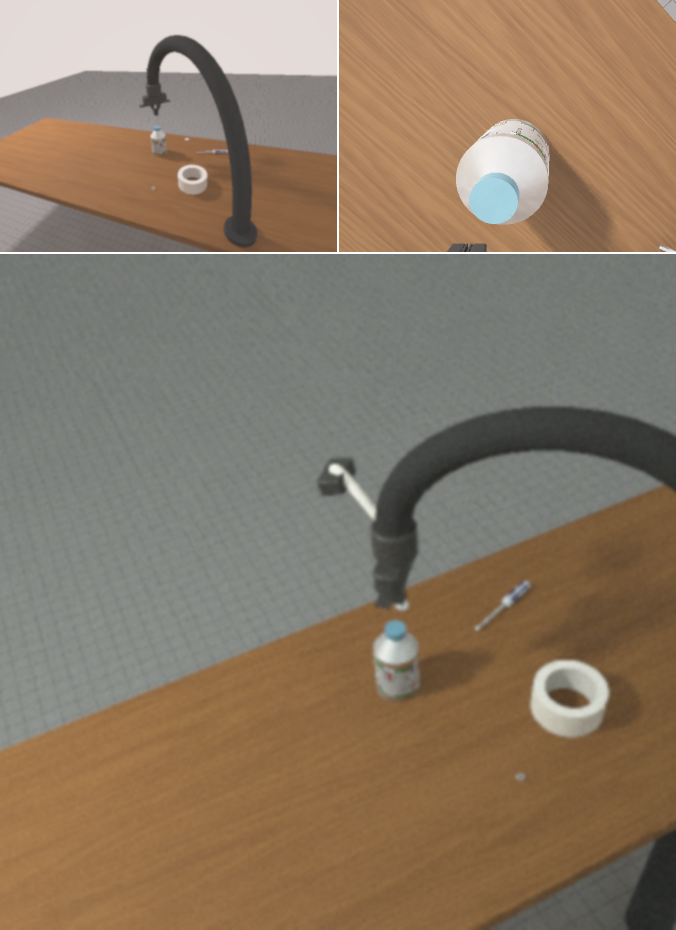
estimated depth of pixel (447, 230):
0.384 m.
farther from camera (the bottle located at (505, 173) vs pixel (556, 109)):
Pixel (556, 109).
the bottle located at (505, 173) / pixel (432, 178) distance:
0.153 m.
nearer to lens (pixel (520, 131) / pixel (431, 145)):
Pixel (520, 131).
pixel (580, 210) distance from lens:
0.364 m.
pixel (432, 178) depth:
0.377 m.
pixel (658, 177) distance from lens:
0.350 m.
